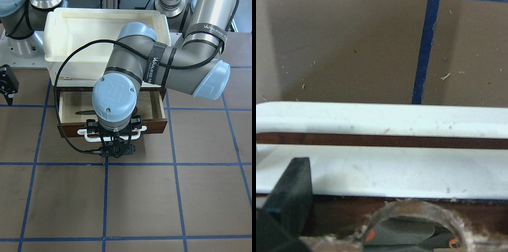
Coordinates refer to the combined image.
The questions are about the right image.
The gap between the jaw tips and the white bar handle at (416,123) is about 25 millimetres.
